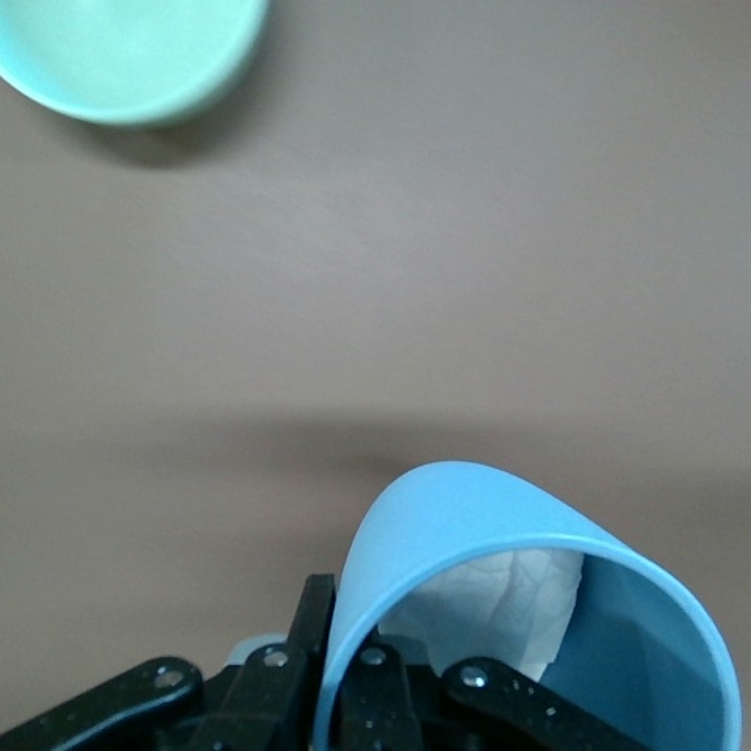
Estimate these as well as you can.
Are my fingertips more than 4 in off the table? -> Yes
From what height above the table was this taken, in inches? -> 13.0 in
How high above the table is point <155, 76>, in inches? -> 0.6 in
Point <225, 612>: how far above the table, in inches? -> 0.0 in
